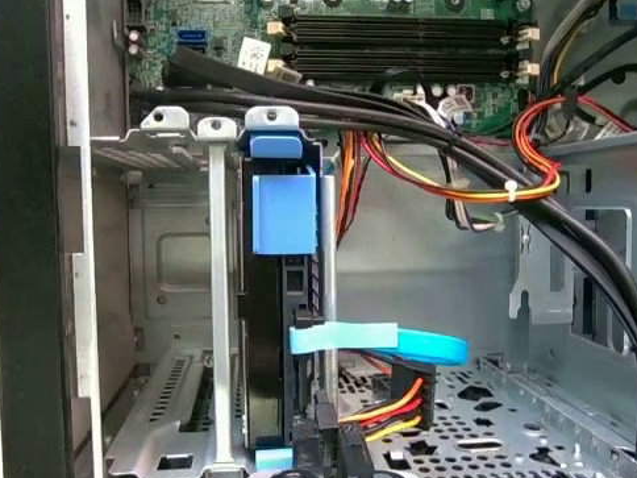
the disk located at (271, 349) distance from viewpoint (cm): 18
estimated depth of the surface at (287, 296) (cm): 18
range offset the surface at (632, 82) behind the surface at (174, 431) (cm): 14
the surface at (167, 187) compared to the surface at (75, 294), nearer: surface at (75, 294)
